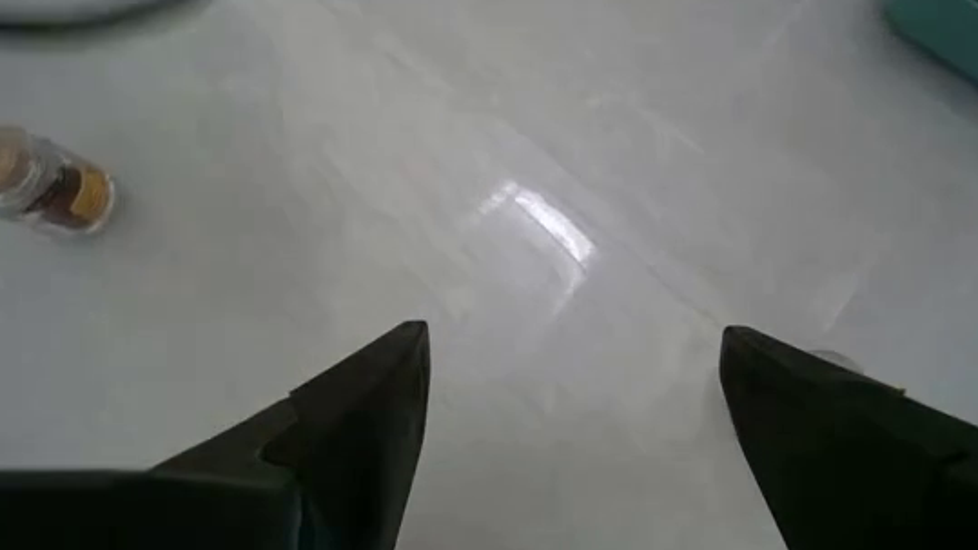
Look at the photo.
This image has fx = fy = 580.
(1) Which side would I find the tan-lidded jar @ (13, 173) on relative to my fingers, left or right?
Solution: Left.
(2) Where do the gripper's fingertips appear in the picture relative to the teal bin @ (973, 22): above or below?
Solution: Below.
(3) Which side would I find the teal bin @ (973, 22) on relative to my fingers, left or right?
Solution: Right.
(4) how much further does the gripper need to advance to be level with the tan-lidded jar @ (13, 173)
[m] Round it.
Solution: 0.15 metres.
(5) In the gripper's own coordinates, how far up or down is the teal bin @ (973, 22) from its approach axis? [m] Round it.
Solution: 0.06 metres up.
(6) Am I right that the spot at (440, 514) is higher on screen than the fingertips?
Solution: No.
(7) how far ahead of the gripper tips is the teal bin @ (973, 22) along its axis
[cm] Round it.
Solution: 22 centimetres.
